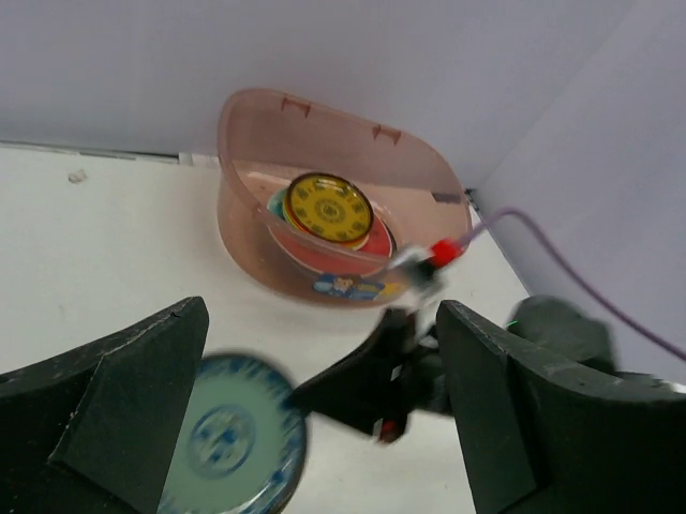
Prompt: Which is farther from the spot the photo was taken from, the yellow plate near [329, 208] or the bin near [240, 205]?
Response: It would be the yellow plate.

Prompt: Say whether the point at [538, 449] is located less than 5cm from the camera that shot this.
Response: No.

Prompt: Tell which is farther away: the point at [117, 201] or the point at [158, 448].
Response: The point at [117, 201] is deeper.

Prompt: Find the depth of the point at [653, 94].
Response: Roughly 73.8cm.

Prompt: Report the depth value at the point at [307, 366].
Response: Its depth is about 57.6cm.

